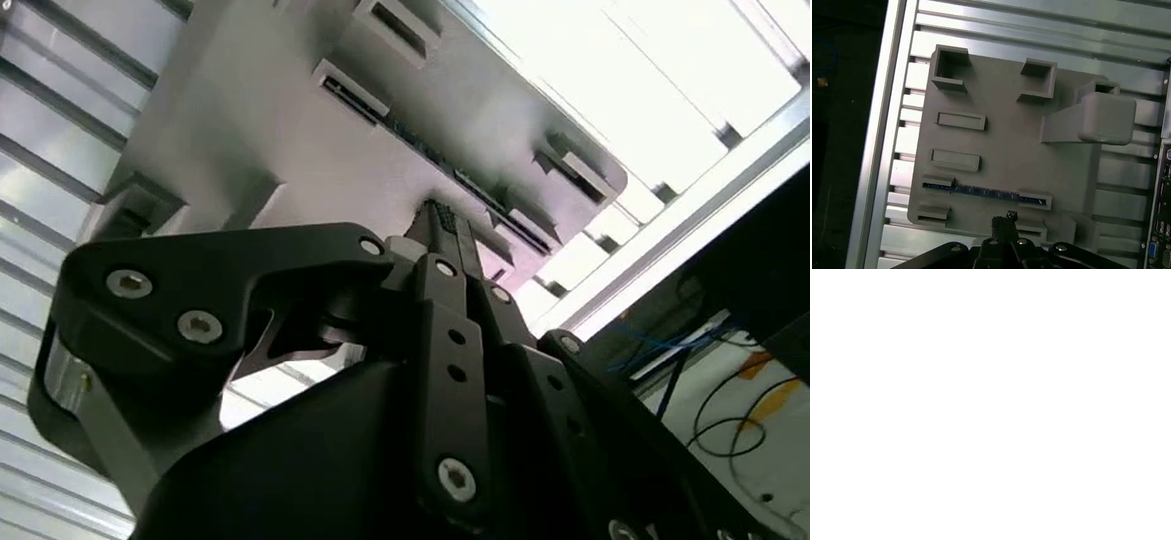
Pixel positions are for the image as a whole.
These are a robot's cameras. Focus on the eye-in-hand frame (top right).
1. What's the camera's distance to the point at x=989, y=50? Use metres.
Maybe 0.277 metres.
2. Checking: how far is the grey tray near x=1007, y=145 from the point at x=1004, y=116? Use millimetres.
Estimated: 35 millimetres.
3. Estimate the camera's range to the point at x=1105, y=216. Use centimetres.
Estimated at 27.7 centimetres.
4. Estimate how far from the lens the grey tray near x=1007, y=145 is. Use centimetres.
Its depth is about 26.8 centimetres.
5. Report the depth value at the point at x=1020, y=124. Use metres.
The camera is 0.269 metres from the point at x=1020, y=124.
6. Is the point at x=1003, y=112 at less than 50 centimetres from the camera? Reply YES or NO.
YES.
